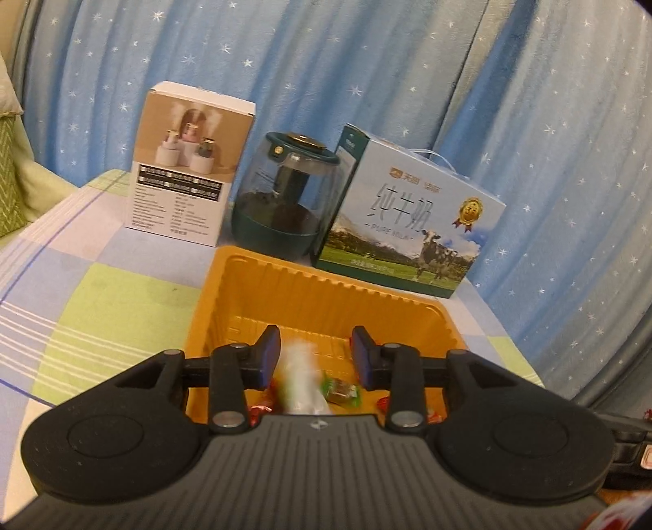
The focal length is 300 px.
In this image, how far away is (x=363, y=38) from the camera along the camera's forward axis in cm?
53.9

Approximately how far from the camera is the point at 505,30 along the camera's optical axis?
43.0 cm

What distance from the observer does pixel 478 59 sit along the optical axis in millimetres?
438

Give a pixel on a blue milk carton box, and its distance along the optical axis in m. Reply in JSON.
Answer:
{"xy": [408, 220], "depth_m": 0.417}

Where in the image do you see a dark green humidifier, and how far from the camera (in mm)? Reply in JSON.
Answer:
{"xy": [285, 196], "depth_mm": 363}

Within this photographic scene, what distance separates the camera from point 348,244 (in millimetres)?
422

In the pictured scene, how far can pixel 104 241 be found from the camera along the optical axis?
304 mm

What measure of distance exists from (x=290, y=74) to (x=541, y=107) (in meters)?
0.579

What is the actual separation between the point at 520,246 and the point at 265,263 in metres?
0.675

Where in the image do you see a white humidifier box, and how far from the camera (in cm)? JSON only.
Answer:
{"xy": [183, 171], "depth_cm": 32.7}

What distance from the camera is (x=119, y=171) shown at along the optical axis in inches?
18.11

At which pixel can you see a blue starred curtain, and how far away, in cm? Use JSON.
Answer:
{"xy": [367, 61], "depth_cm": 57.2}

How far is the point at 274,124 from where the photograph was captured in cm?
61.4

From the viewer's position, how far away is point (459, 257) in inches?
18.55

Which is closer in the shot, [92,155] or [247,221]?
[247,221]

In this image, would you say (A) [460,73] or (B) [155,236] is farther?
(A) [460,73]

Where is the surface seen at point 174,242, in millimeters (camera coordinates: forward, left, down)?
(363, 186, -20)

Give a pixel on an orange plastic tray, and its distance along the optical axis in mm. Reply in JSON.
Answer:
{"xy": [310, 294], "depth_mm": 309}

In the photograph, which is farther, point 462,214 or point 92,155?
point 92,155

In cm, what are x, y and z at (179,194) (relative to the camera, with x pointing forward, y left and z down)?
(34.0, 17.0, -7.8)

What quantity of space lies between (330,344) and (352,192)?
19.0 centimetres

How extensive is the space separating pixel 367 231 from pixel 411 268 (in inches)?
4.26
